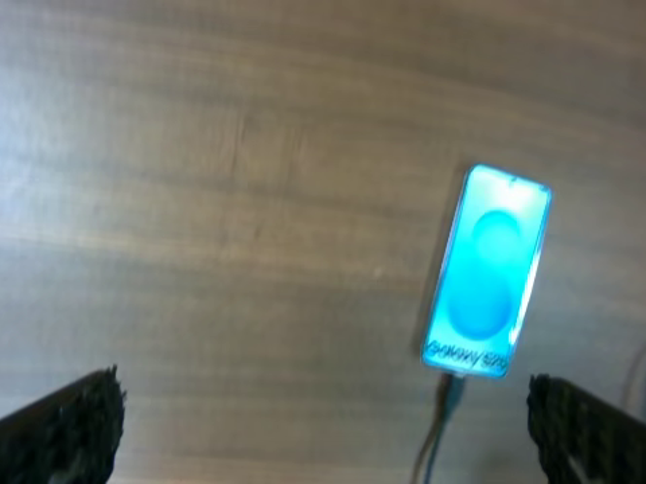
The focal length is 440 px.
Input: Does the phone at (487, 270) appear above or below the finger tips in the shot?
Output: above
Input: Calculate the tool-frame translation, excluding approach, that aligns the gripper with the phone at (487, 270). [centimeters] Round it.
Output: right by 11 centimeters; down by 8 centimeters
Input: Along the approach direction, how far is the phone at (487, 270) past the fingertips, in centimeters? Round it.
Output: 20 centimeters
